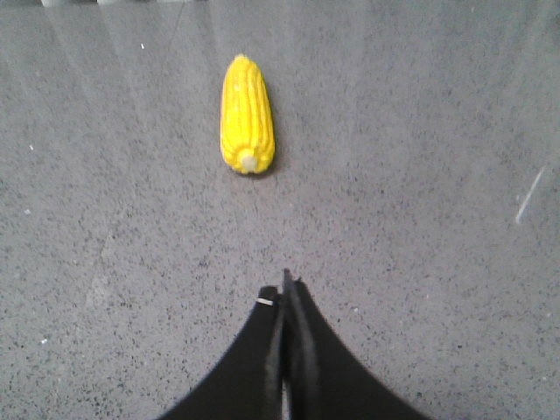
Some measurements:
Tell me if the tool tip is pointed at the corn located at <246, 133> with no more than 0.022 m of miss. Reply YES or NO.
NO
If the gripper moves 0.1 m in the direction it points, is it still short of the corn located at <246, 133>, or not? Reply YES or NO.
YES
